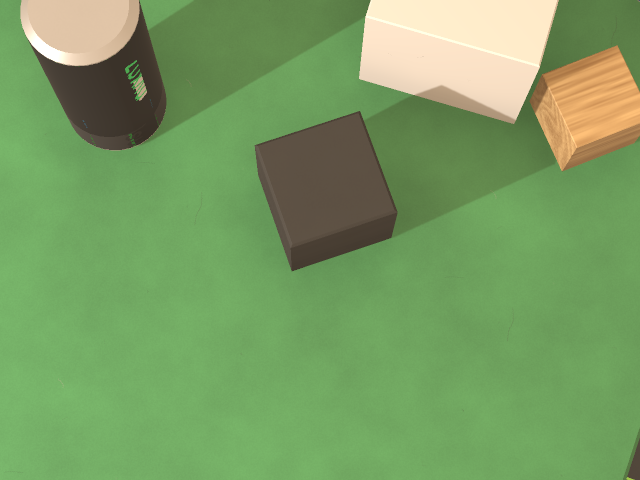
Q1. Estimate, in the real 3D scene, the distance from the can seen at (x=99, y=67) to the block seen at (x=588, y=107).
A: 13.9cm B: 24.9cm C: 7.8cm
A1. B

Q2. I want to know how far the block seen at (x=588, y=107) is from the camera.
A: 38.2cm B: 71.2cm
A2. B

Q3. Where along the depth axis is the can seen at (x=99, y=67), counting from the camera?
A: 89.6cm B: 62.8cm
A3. B

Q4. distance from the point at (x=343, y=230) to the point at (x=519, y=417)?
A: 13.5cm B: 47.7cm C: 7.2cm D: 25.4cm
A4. A

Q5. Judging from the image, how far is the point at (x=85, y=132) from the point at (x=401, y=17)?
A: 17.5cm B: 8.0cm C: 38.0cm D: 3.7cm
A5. A

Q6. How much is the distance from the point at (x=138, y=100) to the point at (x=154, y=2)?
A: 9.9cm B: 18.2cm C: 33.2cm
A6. A

